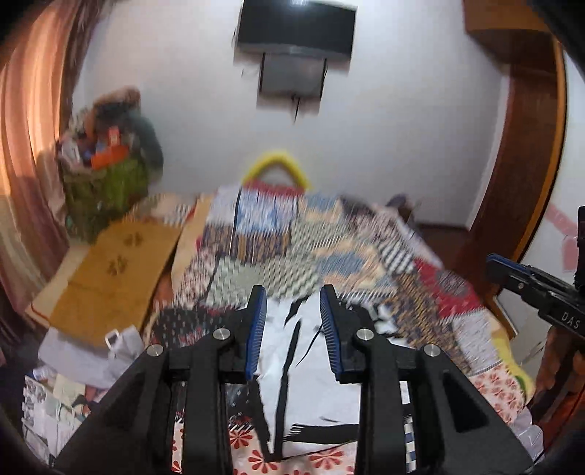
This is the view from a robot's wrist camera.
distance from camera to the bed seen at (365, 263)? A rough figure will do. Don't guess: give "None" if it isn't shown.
552 millimetres.

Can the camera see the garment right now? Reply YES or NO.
YES.

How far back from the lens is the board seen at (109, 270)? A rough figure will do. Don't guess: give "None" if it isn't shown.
502 millimetres.

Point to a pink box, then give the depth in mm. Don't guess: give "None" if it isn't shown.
None

